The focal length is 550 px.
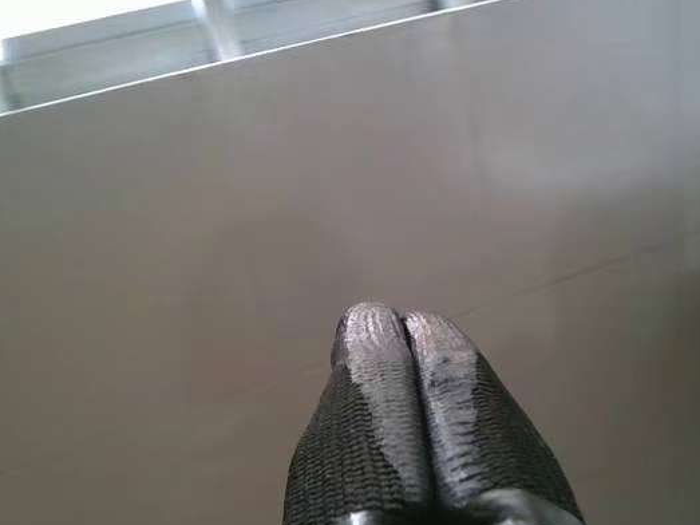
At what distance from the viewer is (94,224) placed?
0.35 metres

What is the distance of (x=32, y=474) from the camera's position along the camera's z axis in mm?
382

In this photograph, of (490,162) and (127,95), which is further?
(490,162)

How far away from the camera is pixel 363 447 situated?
0.198 ft

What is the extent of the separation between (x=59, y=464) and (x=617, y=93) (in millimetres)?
498

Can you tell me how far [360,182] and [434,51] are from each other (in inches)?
4.06

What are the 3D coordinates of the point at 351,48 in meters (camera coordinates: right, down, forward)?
(0.001, -0.141, 0.361)

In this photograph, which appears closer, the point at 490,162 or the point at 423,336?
the point at 423,336

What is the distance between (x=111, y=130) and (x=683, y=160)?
443 mm

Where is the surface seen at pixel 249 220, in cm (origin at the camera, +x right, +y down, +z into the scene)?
(-6.8, -2.8, 37.1)

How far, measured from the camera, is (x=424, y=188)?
0.40 meters

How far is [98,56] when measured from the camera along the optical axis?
396 millimetres

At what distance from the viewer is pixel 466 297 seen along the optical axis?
432 millimetres

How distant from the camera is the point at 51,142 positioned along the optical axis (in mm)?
331

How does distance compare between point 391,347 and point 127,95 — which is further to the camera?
point 127,95

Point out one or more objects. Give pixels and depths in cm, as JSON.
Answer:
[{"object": "pale wall", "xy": [337, 154], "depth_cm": 37.6}]

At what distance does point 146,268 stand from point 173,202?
0.05 m

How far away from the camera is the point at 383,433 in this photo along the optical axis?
0.201ft
